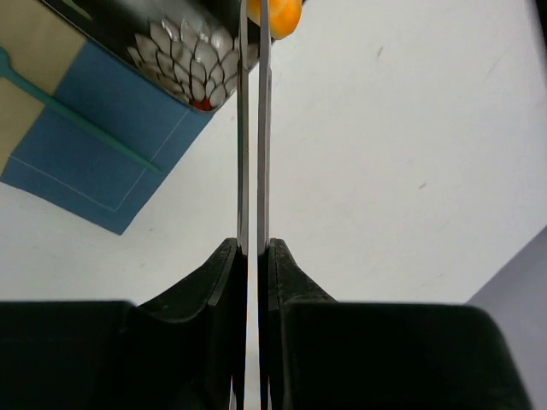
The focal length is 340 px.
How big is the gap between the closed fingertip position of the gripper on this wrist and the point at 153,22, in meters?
0.196

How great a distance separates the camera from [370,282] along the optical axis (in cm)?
53.3

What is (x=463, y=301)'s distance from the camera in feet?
2.279

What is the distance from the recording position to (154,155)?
304mm

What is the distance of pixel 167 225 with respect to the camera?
346mm

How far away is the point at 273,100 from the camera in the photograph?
0.321 meters

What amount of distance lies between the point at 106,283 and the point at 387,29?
386 millimetres

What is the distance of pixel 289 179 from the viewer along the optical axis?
37.4 centimetres

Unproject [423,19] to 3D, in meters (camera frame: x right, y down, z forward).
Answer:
(0.159, -0.192, 0.337)

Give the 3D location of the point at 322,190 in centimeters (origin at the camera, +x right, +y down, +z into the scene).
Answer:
(6.6, -2.1, 40.1)

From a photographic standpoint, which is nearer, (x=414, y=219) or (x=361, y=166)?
(x=361, y=166)

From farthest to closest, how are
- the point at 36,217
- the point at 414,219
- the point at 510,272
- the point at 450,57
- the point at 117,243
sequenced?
1. the point at 510,272
2. the point at 414,219
3. the point at 450,57
4. the point at 117,243
5. the point at 36,217

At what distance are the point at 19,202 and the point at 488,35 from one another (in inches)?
20.05

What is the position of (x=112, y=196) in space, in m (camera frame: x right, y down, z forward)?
(-0.142, -0.011, 0.307)

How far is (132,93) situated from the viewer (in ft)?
0.886

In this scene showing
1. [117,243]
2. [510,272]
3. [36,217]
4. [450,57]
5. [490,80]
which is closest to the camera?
[36,217]

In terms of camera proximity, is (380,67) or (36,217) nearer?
(36,217)

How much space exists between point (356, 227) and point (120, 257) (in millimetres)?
297

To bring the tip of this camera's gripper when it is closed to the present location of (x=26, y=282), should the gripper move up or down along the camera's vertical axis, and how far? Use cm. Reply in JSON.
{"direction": "down", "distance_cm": 5.4}

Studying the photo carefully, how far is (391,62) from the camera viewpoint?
1.143 ft

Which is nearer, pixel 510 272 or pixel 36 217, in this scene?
pixel 36 217

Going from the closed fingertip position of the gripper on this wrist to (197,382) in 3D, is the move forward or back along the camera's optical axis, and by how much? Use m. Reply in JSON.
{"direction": "back", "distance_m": 0.084}

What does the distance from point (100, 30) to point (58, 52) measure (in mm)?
38

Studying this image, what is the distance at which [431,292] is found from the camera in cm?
62.5

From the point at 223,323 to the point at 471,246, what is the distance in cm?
63.4

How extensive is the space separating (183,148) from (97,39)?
10.9 cm

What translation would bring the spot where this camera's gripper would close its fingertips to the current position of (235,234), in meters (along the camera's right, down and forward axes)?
(-0.031, 0.013, 0.235)
